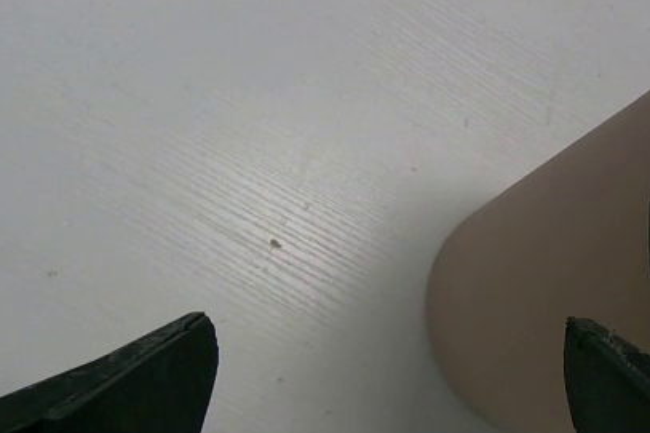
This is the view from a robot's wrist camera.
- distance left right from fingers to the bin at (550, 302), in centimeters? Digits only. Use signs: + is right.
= +6.2
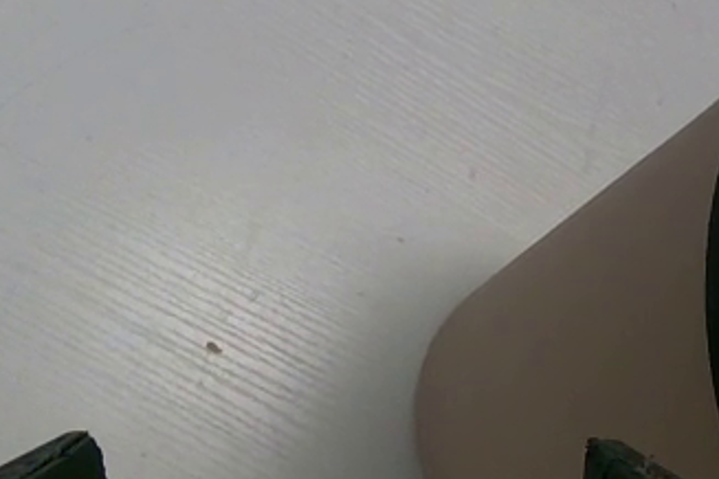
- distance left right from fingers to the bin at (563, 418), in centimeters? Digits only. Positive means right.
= +6.3
